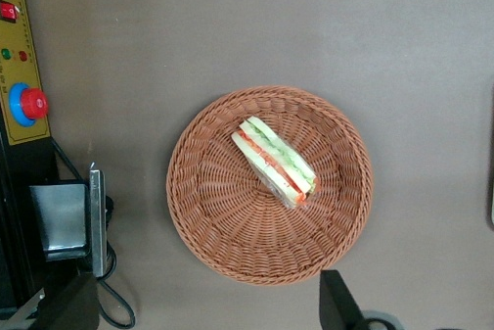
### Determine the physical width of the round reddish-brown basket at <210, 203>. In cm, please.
29.4 cm

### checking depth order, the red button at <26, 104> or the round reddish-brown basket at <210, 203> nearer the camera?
The red button

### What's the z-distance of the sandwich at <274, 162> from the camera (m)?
0.497 m

